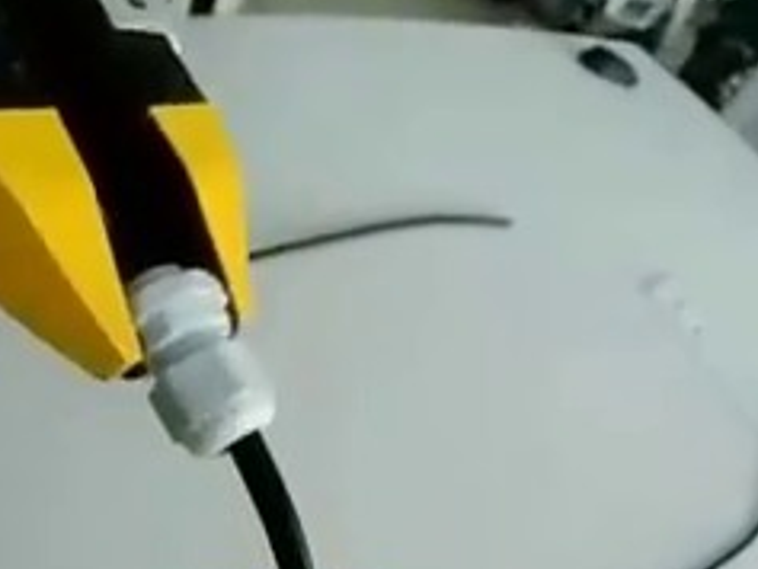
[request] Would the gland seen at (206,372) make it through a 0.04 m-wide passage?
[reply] Yes
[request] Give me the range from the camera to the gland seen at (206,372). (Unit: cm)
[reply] About 10.9 cm
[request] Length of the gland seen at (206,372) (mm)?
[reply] About 33 mm
